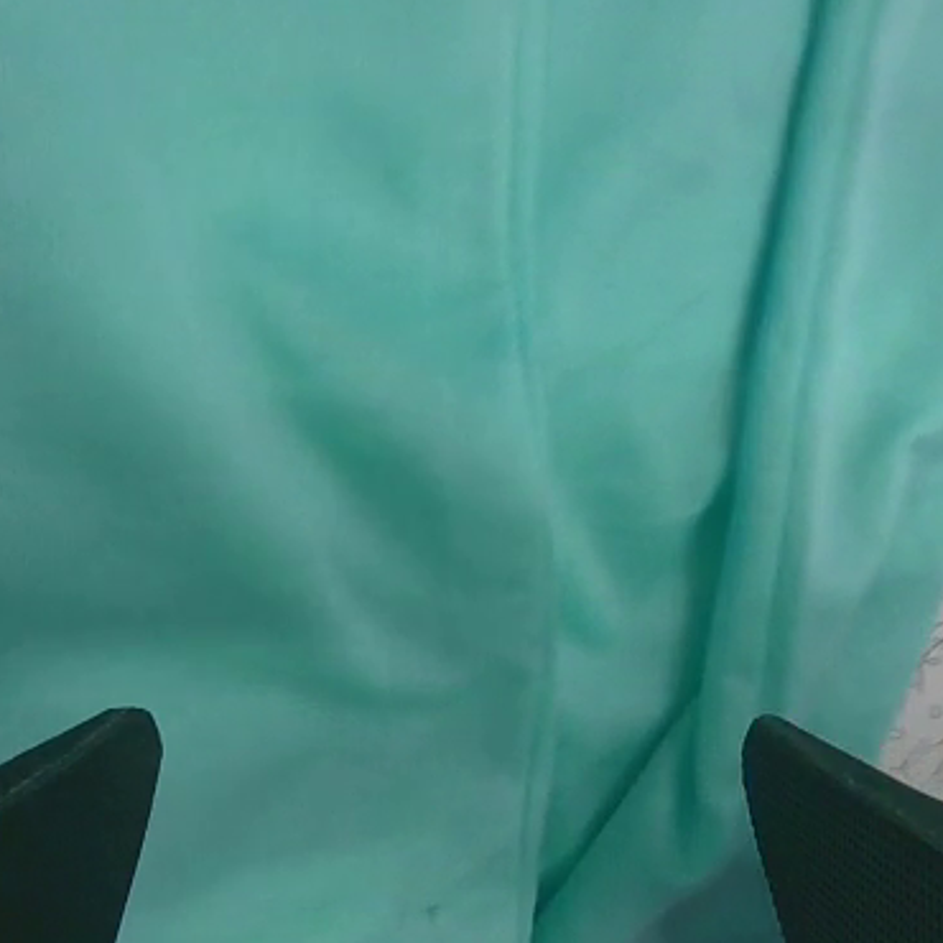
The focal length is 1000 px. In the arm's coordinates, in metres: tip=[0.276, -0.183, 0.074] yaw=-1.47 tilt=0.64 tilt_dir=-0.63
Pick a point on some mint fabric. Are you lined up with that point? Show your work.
Mint fabric: at (457, 401)
Where the gripper would land if it went straight down: (331, 618)
Gap right in the picture ≈ 0.027 m
Gap up in the picture ≈ 0.038 m
Picture right, in the arm's axes = (cos(yaw), sin(yaw)) = (cos(-1.47), sin(-1.47)) = (0.101, -0.995)
Picture up, in the arm's axes = (-sin(yaw), cos(yaw)) = (0.995, 0.101)
Move = gap right · picture right + gap up · picture up = 0.027 · (0.101, -0.995) + 0.038 · (0.995, 0.101) = (0.041, -0.023) m
Goal = tip + move = (0.276, -0.183) + (0.041, -0.023) = (0.317, -0.206) m
Length of the move = √(0.041² + (-0.023)²) = 0.047 m
Lined up (within 0.02 m)? 0.047 ≥ 0.02, so no
